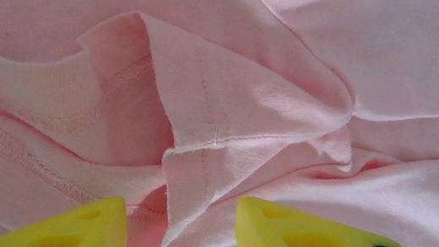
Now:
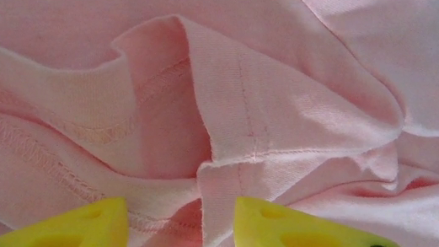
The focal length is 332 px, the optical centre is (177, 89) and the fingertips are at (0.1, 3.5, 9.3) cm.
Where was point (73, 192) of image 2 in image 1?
[43, 181]
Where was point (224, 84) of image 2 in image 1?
[185, 76]
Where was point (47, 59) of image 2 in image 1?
[14, 55]
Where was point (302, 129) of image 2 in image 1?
[259, 116]
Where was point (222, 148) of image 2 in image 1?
[184, 135]
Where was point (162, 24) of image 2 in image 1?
[124, 20]
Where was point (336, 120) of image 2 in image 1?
[291, 108]
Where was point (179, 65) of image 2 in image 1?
[144, 59]
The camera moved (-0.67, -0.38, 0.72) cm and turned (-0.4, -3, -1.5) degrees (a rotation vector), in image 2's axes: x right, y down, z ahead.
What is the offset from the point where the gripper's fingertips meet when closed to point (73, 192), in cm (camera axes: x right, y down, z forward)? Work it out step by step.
Match in image 1: (43, 181)
Lens distortion: small
Corrected for the turn = (43, 181) rotated by (0.4, 3, 1.5) degrees = (61, 174)
Parallax in y = 174 - 192 = -18 px
Pixels from centre = 174 - 89 = 85 px
Depth = (focal length · move down - pixels from centre · move ahead) / parallax = (332 · (-0.38) - 85 · 0.72) / (-18) = (-126.16 - 61.2) / (-18) = -187.36 / (-18) = 10.4 cm
Right of the camera = (x - centre x) · depth / focal length = (73 - 177) · 10.4 / 332 = -3.3 cm
Down from the camera = (y - centre y) · depth / focal length = (192 - 89) · 10.4 / 332 = 3.2 cm
From the fingertips = (right, down, depth) - fingertips = (-3.3, 3.2, 10.4) - (0.1, 3.5, 9.3) = (-3.4, -0.3, 1.1) cm
Between the fingers? maybe
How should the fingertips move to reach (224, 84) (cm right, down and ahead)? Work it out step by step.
Match in image 1: (185, 76)
Lens distortion: small
Corrected for the turn = (185, 76) rotated by (0.4, 3, 1.5) degrees = (203, 74)
Parallax in x = 203 - 224 = -21 px
Pixels from centre = 203 - 177 = 26 px
Depth = (focal length · move right - pixels from centre · move ahead) / parallax = (332 · (-0.67) - 26 · 0.72) / (-21) = (-222.44 - 18.72) / (-21) = -241.16 / (-21) = 11.5 cm
Right of the camera = (x - centre x) · depth / focal length = (224 - 177) · 11.5 / 332 = 1.6 cm
Down from the camera = (y - centre y) · depth / focal length = (84 - 89) · 11.5 / 332 = -0.2 cm
From the fingertips = (right, down, depth) - fingertips = (1.6, -0.2, 11.5) - (0.1, 3.5, 9.3) = (1.5, -3.7, 2.2) cm
Between the fingers? no
